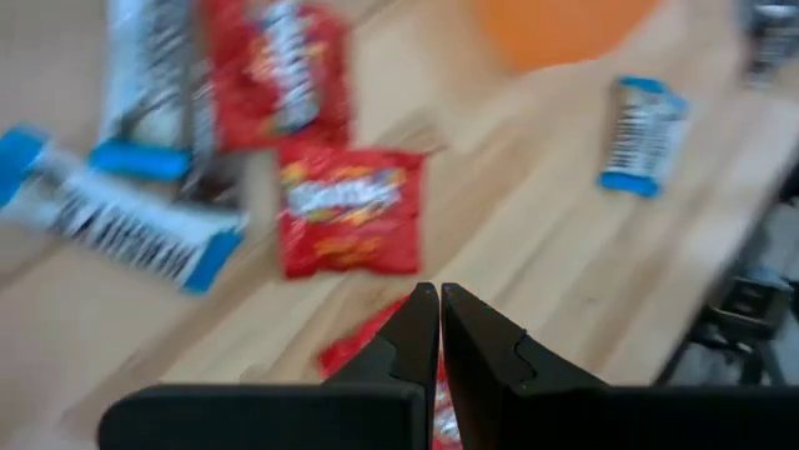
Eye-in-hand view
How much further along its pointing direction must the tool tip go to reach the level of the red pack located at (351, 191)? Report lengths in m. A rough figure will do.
0.11 m
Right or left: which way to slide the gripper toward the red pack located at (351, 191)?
left
